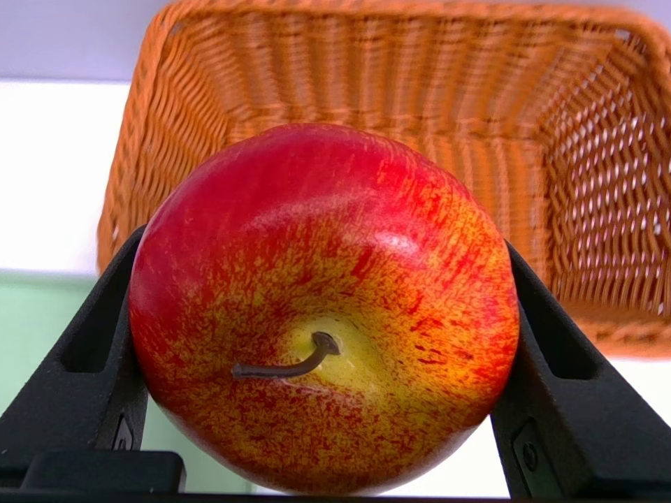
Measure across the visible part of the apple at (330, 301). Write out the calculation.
Physical size ~ 6.7 cm
Opposite edges: (197, 445), (450, 174)
Apparent size = sqrt((450 - 197)**2 + (445 - 174)**2) = 371 px
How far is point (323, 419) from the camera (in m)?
0.077
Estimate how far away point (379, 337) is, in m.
0.073
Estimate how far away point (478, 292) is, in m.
0.073
